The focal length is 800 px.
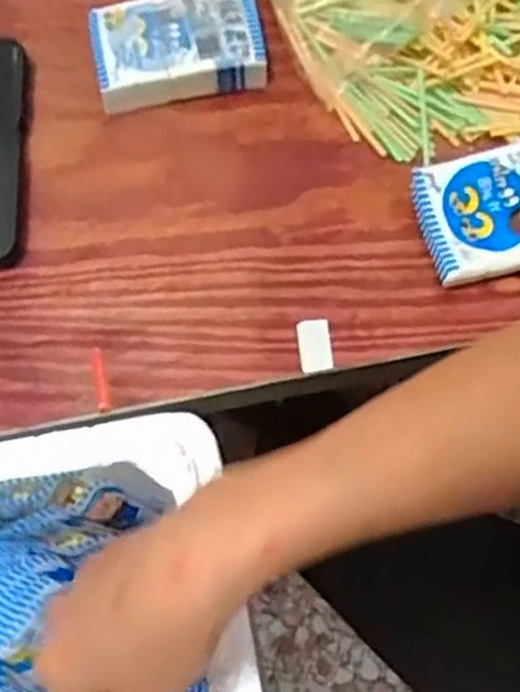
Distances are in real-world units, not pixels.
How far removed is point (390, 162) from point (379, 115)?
3.0 cm

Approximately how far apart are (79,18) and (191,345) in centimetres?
24.8

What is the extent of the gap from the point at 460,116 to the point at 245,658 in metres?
0.340

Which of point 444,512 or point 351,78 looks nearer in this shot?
point 444,512

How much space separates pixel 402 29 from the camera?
498 millimetres

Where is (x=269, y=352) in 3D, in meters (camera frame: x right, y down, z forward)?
(0.006, 0.004, 0.444)

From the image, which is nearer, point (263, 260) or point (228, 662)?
point (228, 662)

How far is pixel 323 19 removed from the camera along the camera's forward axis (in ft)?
1.684

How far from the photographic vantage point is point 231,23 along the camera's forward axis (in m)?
0.512

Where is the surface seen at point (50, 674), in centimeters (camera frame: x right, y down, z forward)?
(-8.6, 13.4, 31.9)

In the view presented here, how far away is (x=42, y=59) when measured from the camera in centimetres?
54.0

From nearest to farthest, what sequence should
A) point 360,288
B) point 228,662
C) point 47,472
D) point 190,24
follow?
1. point 228,662
2. point 47,472
3. point 360,288
4. point 190,24

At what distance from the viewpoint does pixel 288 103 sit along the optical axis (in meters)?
0.519

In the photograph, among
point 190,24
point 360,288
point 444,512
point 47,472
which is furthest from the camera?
point 190,24

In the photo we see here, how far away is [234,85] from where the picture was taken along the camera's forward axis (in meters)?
0.520

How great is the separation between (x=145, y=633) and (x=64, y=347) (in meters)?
0.202

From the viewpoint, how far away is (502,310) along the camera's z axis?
1.462 feet

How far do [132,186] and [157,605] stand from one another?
0.285m

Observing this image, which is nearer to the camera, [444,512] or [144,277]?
[444,512]

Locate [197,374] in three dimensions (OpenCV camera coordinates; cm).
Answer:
(-3.4, 1.6, 44.0)

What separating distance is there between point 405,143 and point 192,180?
0.430 ft

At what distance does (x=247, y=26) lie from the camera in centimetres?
51.4

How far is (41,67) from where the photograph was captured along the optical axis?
536 mm
